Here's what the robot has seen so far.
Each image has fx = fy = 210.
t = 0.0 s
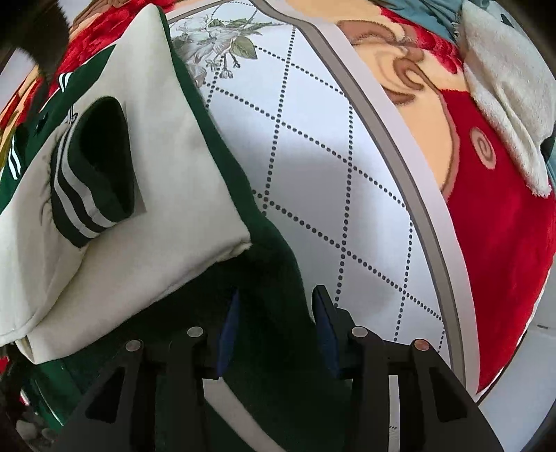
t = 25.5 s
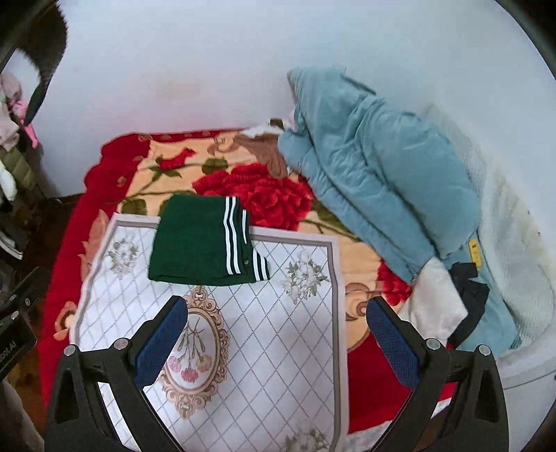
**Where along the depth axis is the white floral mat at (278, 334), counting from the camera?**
Roughly 24.5 in

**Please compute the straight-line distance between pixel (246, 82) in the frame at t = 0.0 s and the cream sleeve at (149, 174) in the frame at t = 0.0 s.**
Roughly 3.5 in

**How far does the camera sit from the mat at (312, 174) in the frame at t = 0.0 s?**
Roughly 4.7 in

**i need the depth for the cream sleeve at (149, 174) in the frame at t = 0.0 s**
Roughly 4.0 in

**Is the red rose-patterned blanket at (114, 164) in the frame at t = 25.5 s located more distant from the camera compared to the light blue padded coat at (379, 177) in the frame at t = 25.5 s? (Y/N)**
Y

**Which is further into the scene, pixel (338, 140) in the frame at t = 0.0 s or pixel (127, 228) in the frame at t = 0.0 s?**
Pixel (338, 140) in the frame at t = 0.0 s

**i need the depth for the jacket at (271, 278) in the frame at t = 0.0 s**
Roughly 4.4 in

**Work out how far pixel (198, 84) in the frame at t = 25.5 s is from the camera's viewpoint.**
Roughly 35.4 in

